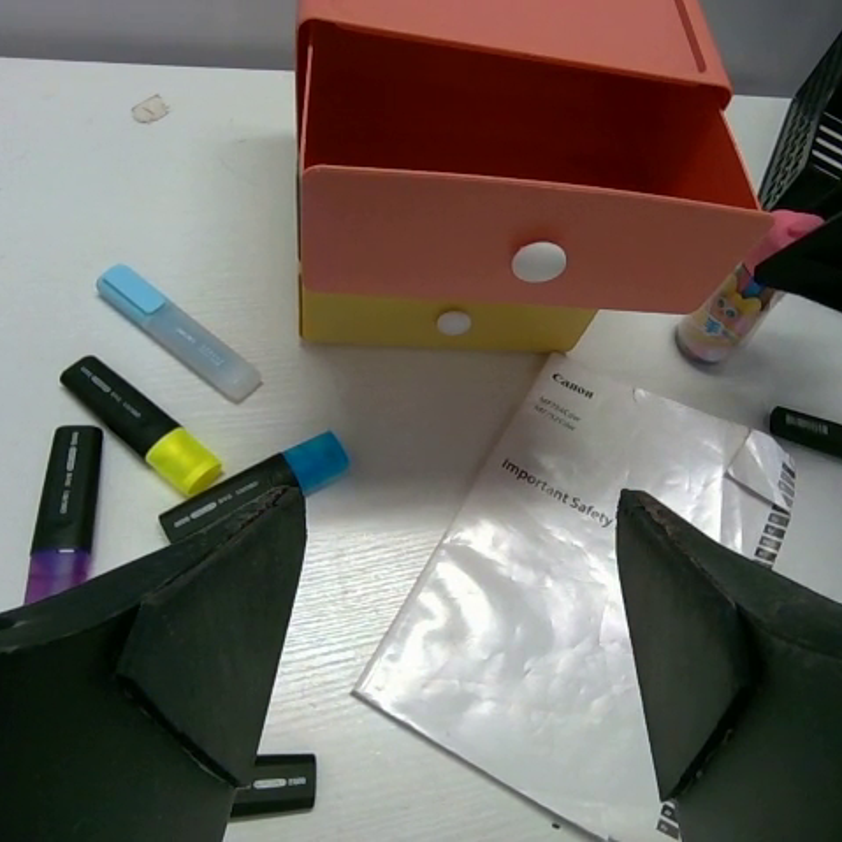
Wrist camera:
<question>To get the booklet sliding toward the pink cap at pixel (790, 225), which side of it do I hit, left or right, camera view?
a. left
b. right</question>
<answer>a</answer>
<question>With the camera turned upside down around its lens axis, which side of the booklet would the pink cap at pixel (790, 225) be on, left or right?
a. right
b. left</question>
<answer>b</answer>
